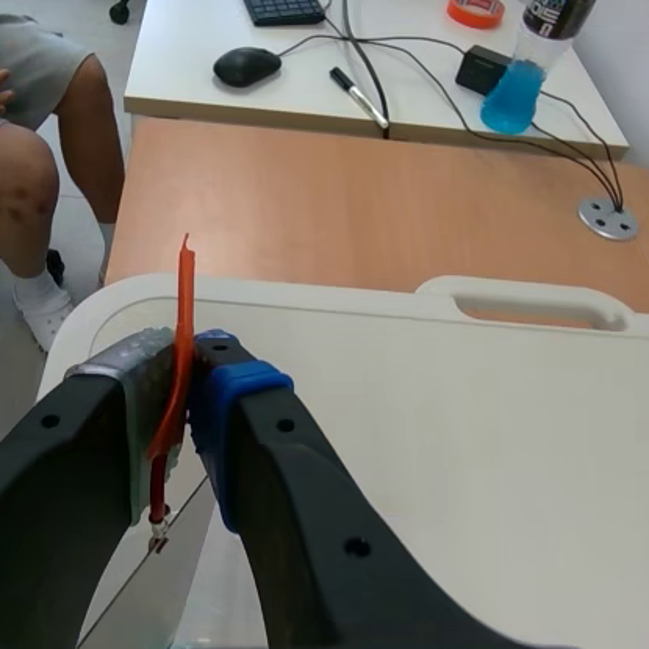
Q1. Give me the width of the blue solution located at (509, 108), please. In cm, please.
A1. About 5.8 centimetres, judging by the image.

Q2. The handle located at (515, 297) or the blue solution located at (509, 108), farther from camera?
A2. The blue solution is further away.

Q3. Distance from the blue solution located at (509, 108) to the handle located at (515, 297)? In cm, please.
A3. About 54.3 centimetres, straight-line.

